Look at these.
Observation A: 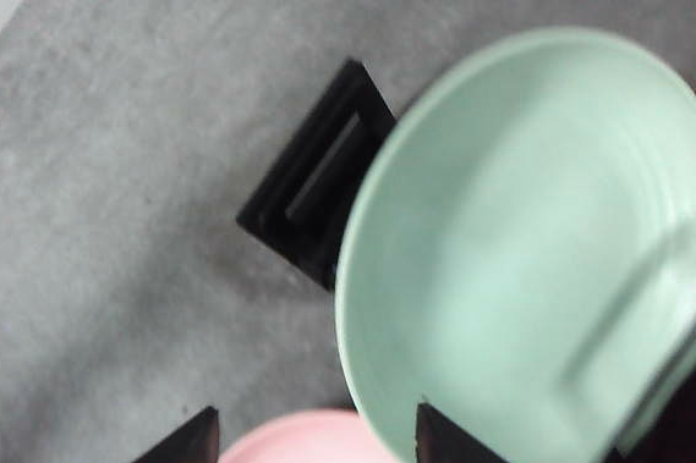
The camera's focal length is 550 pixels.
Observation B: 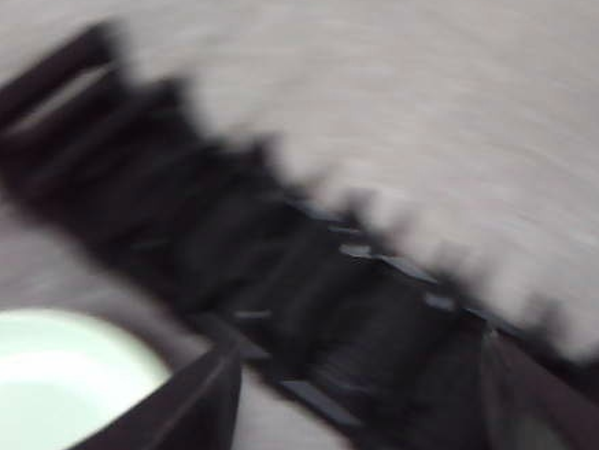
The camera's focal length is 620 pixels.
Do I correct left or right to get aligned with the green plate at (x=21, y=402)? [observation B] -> Left
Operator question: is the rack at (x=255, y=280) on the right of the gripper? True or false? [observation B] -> False
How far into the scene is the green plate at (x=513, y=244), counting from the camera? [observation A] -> 0.254 m
